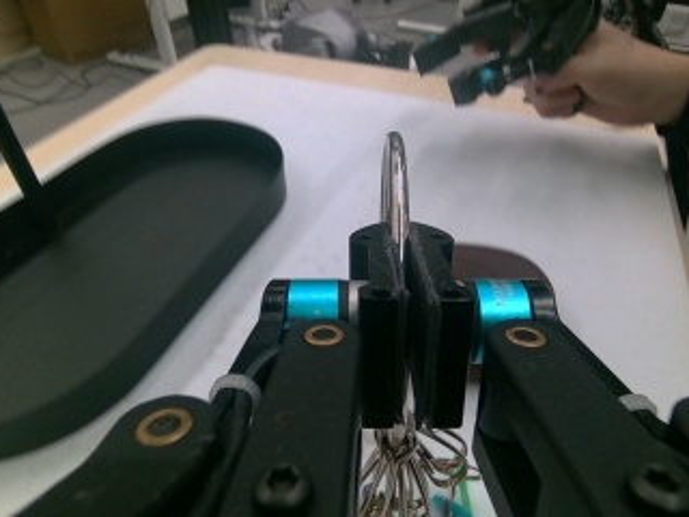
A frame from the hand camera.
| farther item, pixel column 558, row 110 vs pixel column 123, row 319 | pixel column 558, row 110 |
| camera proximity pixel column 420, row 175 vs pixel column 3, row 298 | pixel column 3, row 298 |
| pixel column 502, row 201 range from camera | 368 millimetres |
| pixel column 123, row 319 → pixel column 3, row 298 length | 83 millimetres |
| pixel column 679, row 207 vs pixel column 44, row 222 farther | pixel column 679, row 207 |
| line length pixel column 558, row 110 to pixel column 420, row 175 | 124 millimetres |
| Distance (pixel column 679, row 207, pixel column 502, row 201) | 161 millimetres |
